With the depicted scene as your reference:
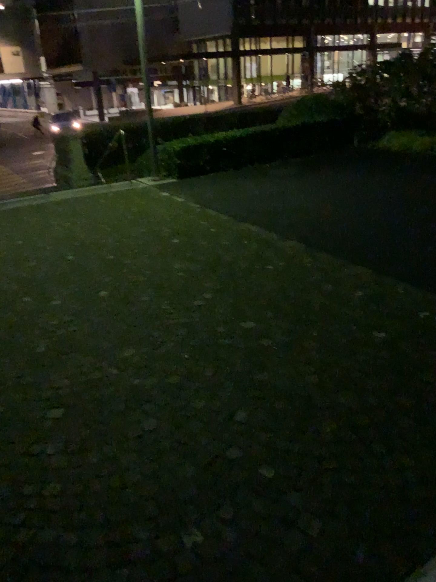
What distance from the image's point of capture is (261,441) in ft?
8.27

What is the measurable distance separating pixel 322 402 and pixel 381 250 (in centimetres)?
260

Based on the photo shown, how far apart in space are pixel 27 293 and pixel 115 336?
137 centimetres

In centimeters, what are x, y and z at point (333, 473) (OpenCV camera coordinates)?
(55, 89, 229)

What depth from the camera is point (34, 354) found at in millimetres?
3508

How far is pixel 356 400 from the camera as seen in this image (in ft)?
9.07

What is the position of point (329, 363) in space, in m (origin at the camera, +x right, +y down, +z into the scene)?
(0.73, 0.51, 3.13)

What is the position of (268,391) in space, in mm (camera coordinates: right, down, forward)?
(307, 641, 2920)

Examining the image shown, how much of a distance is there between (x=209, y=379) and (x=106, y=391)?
645mm

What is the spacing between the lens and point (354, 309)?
12.5 feet

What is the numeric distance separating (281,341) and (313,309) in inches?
21.6

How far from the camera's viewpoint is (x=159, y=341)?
3596 millimetres

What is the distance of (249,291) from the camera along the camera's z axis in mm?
4270

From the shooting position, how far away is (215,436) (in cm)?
258

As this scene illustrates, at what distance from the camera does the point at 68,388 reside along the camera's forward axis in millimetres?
3080

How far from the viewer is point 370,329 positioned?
3.50 meters

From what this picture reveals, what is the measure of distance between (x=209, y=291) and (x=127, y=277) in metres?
0.93
